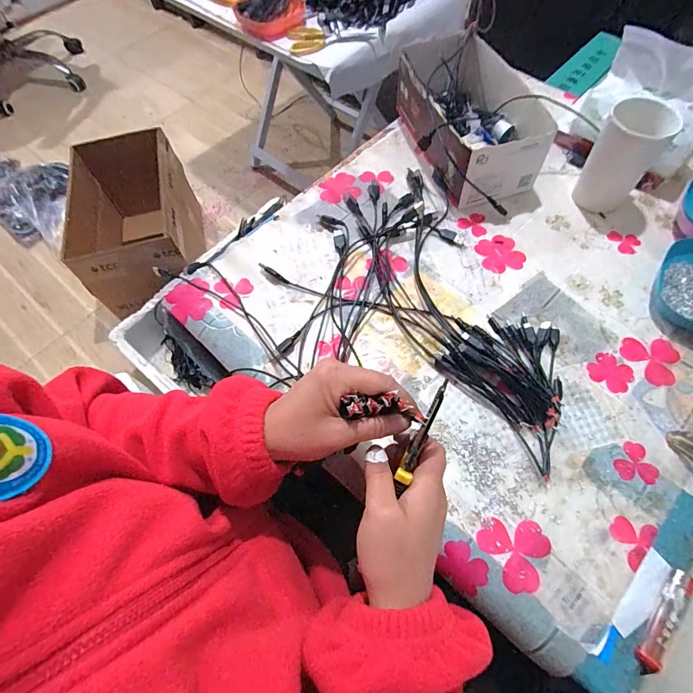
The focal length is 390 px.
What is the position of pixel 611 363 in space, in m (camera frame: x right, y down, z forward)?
(0.302, 0.019, 0.441)

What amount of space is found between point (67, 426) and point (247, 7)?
3.188ft

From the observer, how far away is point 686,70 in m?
0.48

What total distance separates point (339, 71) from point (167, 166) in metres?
0.55

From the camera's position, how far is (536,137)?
487 millimetres

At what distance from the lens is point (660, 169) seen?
0.53 meters

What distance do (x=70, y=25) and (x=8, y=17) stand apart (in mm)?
264

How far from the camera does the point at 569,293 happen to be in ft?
1.60

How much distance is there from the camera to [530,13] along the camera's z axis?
906 millimetres

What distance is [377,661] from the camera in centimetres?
22.5

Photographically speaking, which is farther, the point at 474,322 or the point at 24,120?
the point at 24,120

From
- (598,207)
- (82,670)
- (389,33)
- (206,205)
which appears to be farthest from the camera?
(206,205)

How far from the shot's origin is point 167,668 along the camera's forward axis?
19.4cm

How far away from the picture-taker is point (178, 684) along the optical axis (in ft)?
0.63

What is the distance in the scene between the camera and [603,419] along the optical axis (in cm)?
41.4

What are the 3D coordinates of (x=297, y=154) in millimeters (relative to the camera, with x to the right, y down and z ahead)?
(-174, -680, 1397)

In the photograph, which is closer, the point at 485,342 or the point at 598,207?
the point at 485,342

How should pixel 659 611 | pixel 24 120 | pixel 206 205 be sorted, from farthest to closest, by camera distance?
1. pixel 24 120
2. pixel 206 205
3. pixel 659 611

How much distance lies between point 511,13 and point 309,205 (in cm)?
80.3

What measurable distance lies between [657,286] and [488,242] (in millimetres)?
211

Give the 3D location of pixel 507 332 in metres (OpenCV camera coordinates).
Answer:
(0.190, -0.016, 0.460)

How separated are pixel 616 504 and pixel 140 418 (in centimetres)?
44.8

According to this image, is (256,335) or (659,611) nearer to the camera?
(659,611)
